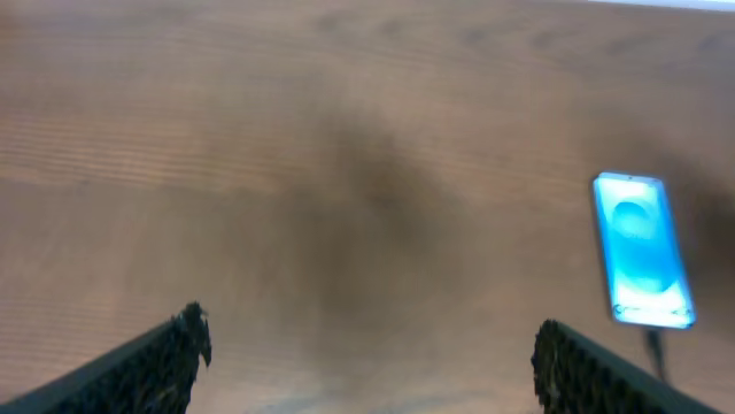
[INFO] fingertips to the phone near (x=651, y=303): 14.9 in.
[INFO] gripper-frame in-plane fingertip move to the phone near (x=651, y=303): 10.6 in right, 6.5 in down.
